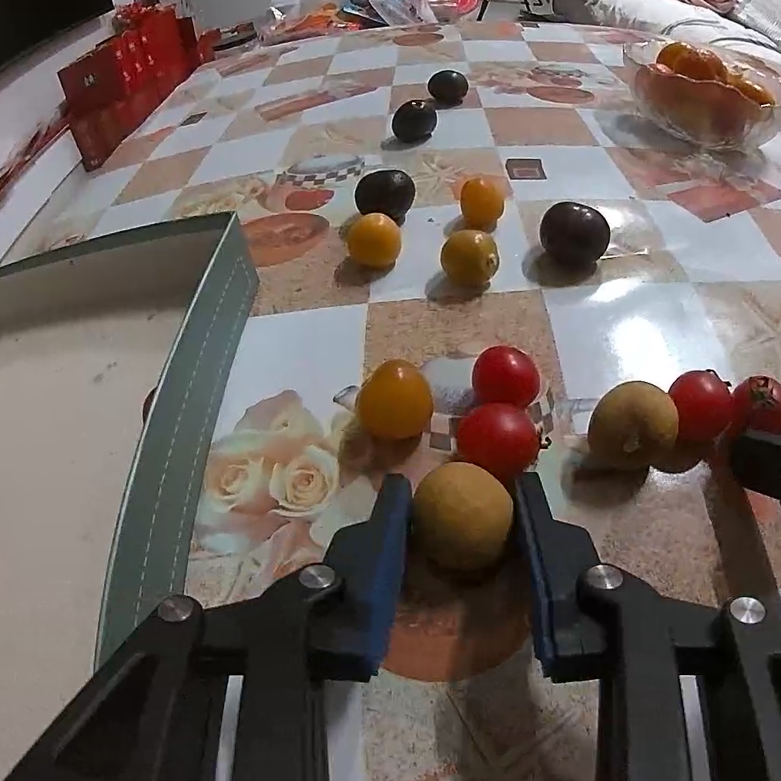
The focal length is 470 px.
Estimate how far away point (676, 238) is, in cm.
19.8
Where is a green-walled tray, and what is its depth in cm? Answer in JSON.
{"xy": [203, 378], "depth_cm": 12.9}
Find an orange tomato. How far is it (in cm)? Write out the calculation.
Position in the image: (394, 399)
Edge pixels: (385, 361), (401, 440)
Span in pixels = √((401 − 385)² + (440 − 361)²) = 81 px
True span ≈ 2.3 cm
Distance = focal length × true span ÷ span in pixels = 470 × 2.3 ÷ 81 = 13.3 cm
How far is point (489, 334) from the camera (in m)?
0.164
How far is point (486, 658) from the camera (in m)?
0.101
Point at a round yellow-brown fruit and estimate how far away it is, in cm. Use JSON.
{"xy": [461, 517], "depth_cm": 10.4}
